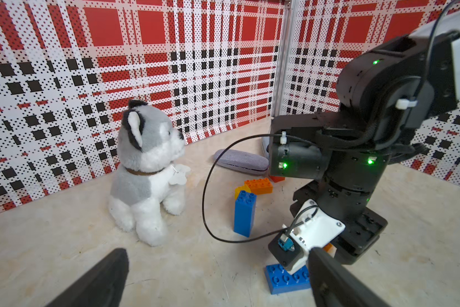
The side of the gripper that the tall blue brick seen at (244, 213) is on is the right.
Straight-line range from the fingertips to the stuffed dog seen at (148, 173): 26.5cm.
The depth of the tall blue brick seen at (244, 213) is 34.0cm.
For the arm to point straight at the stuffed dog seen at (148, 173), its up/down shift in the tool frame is 9.5cm down.
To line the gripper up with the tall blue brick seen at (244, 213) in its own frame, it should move 5.3cm right and 16.1cm down.
